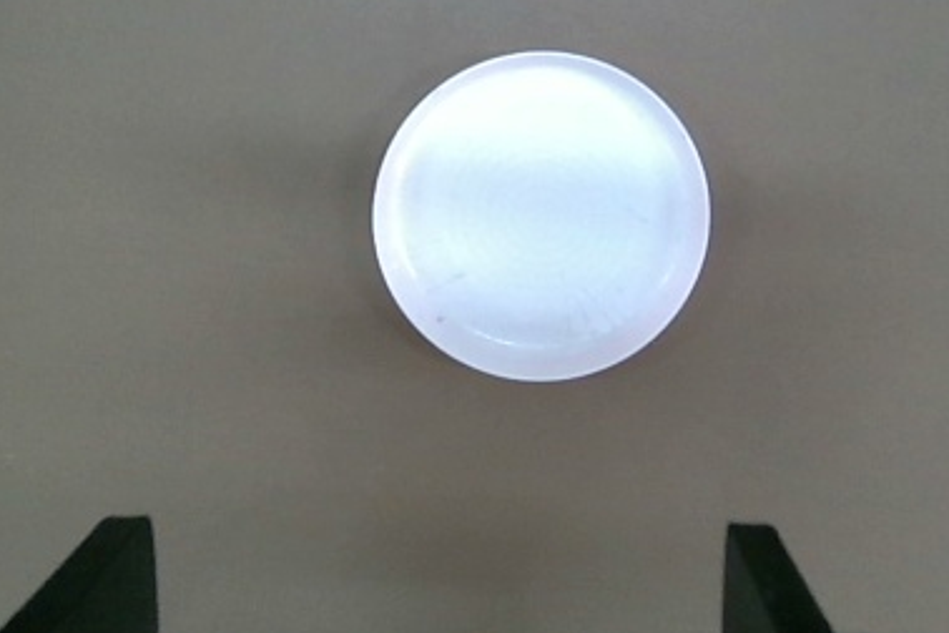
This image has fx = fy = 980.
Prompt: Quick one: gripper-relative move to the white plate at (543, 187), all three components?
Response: 1.2 inches right, 0.7 inches up and 15.1 inches forward, relative to the hand.

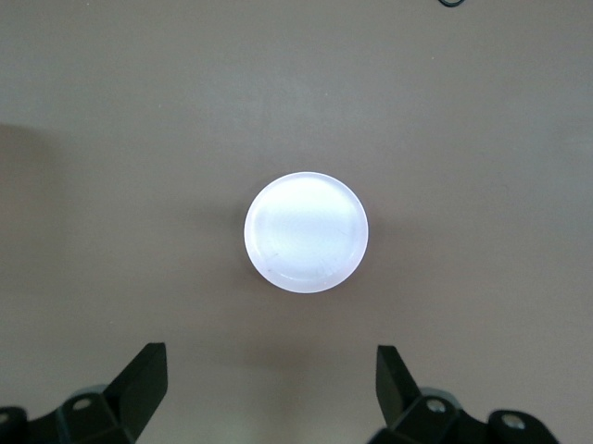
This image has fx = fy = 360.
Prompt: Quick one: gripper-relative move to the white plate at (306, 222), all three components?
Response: 1.0 inches right, 0.7 inches up and 15.1 inches forward, relative to the hand.

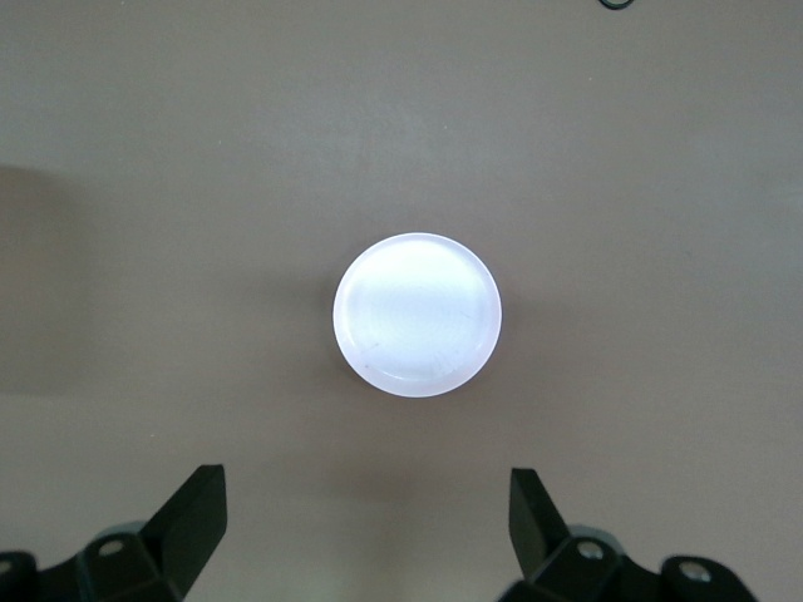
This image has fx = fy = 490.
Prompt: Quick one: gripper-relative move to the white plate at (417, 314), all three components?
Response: 1.1 inches right, 0.1 inches up and 15.2 inches forward, relative to the hand.

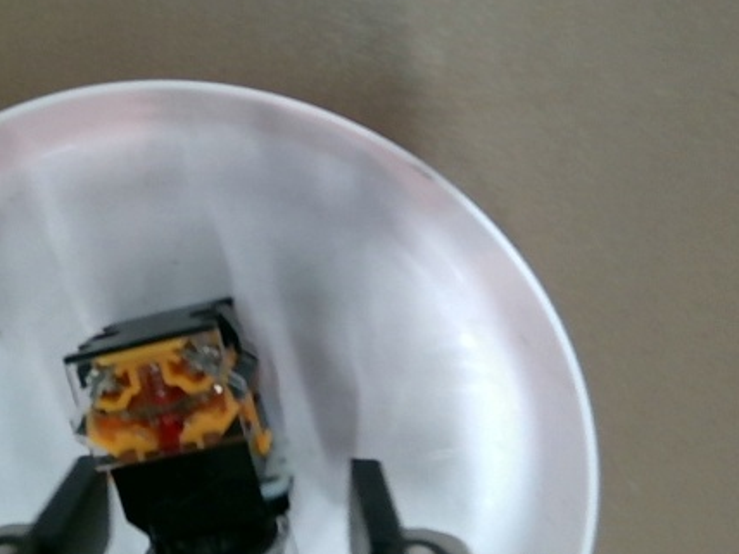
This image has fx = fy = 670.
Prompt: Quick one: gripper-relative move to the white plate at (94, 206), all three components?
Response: 1.2 inches left, 2.8 inches up and 0.2 inches back, relative to the hand.

